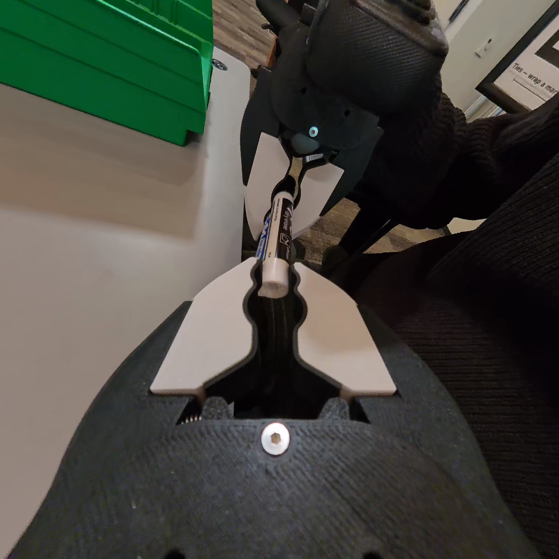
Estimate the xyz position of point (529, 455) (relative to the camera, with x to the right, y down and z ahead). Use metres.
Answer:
(0.156, 0.110, 0.147)

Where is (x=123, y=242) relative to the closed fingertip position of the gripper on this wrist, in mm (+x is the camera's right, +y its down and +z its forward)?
(-131, -22, 54)

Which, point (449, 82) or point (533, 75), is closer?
point (533, 75)

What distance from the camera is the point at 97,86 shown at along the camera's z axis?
0.745ft

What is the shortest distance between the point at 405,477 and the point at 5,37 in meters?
0.37

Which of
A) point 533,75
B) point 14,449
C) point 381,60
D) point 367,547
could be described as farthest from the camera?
point 533,75

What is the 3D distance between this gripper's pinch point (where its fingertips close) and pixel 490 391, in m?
0.18

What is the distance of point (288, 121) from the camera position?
0.504ft

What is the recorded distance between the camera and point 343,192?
0.18m

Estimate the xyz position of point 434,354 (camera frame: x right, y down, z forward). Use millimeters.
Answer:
(130, 63, 198)

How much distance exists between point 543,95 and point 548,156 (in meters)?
0.50

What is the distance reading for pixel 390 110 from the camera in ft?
0.27

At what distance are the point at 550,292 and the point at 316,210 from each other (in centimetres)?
17.4

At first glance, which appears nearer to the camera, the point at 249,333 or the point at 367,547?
the point at 367,547

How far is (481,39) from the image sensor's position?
2.06 m

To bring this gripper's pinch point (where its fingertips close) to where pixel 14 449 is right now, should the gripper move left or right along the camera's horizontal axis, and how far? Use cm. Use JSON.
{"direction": "left", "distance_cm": 13.5}

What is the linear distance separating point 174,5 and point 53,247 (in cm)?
36.8

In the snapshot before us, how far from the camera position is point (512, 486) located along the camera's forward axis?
14.7cm

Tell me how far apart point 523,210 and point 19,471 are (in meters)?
0.37

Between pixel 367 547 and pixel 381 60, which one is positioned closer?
pixel 367 547

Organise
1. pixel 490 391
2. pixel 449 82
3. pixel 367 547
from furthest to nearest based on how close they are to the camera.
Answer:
pixel 449 82, pixel 490 391, pixel 367 547

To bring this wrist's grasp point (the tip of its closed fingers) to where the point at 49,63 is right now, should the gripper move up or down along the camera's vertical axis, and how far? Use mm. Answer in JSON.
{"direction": "up", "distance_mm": 184}

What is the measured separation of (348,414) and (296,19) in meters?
2.53

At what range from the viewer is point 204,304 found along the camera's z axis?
0.307 ft

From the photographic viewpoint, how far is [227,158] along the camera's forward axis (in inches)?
12.52

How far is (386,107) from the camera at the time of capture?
0.269 ft

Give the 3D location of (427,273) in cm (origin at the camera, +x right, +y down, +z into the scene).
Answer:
(15.9, -0.7, 25.2)
